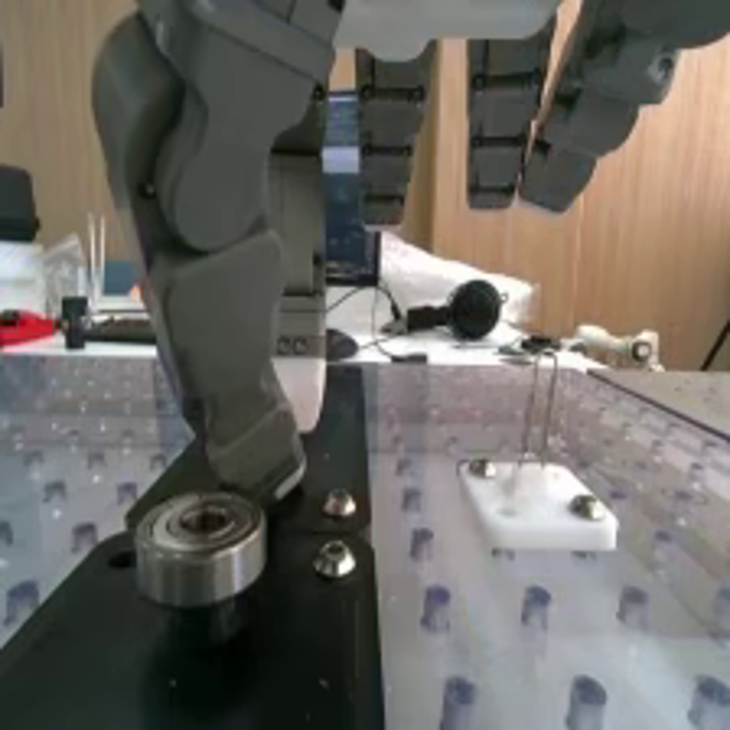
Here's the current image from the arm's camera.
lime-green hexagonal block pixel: can't see any lime-green hexagonal block
camera range to the bearing: 8 cm
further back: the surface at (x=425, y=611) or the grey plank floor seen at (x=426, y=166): no grey plank floor visible
straight-line distance the surface at (x=646, y=594) to the surface at (x=461, y=275): 98 cm
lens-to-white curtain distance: not found
